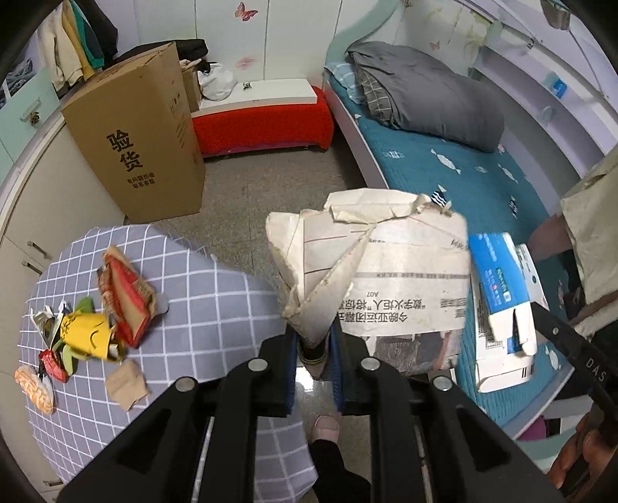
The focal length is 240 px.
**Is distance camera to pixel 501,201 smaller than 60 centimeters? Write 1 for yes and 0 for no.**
0

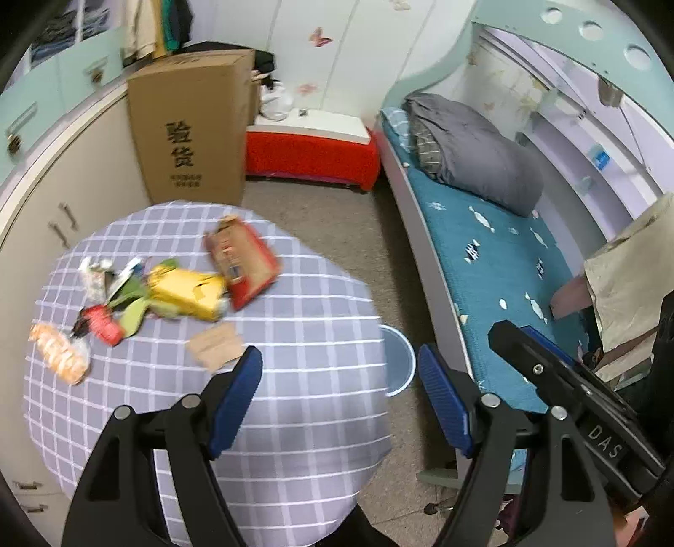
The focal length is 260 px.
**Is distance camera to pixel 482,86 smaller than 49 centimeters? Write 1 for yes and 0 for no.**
0

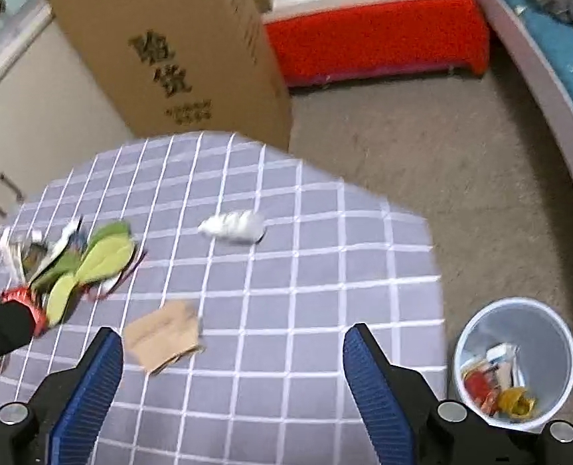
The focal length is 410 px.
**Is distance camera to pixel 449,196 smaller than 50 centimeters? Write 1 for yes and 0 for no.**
0

